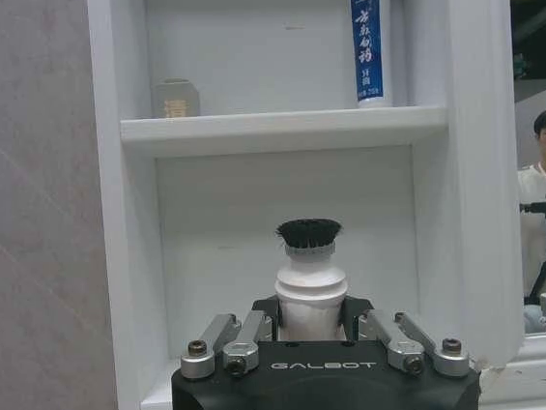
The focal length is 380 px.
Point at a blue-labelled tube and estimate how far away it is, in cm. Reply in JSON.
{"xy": [366, 42], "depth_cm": 35.0}
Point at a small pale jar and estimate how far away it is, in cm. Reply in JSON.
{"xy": [175, 99], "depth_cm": 32.0}
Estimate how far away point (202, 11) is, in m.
0.37
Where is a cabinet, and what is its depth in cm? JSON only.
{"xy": [272, 129], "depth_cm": 29.3}
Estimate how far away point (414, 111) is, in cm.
29.9
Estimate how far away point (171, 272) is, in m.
0.37
